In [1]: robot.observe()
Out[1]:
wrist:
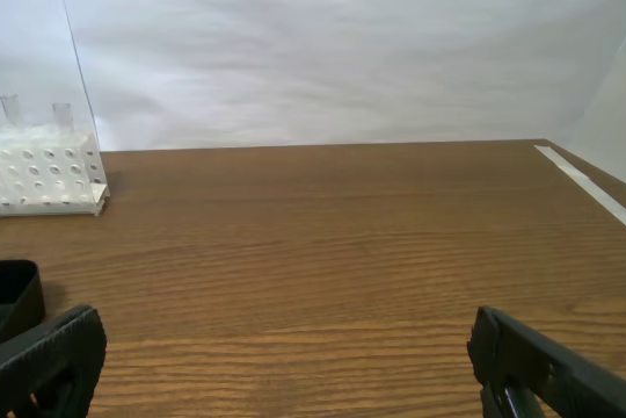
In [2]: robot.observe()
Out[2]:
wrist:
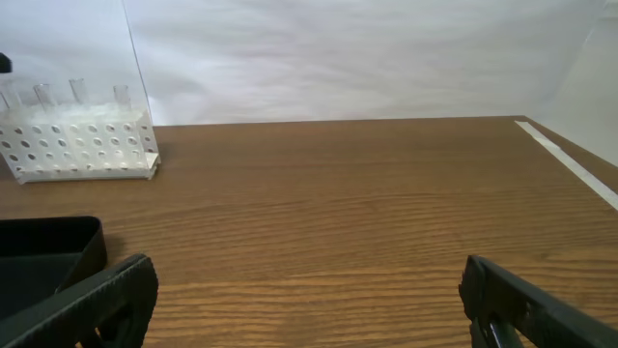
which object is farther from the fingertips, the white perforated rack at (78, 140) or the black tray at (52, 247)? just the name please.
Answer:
white perforated rack
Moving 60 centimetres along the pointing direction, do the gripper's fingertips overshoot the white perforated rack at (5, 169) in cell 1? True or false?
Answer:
True
